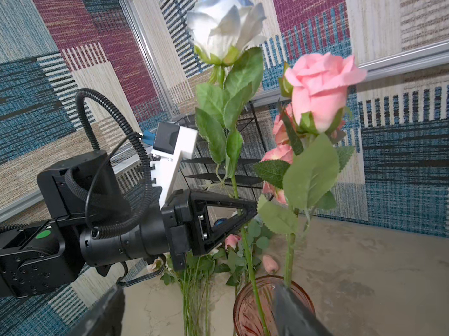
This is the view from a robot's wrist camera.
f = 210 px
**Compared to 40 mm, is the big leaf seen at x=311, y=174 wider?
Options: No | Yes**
Yes

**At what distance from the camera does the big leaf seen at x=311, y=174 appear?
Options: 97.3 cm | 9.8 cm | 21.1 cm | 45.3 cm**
21.1 cm

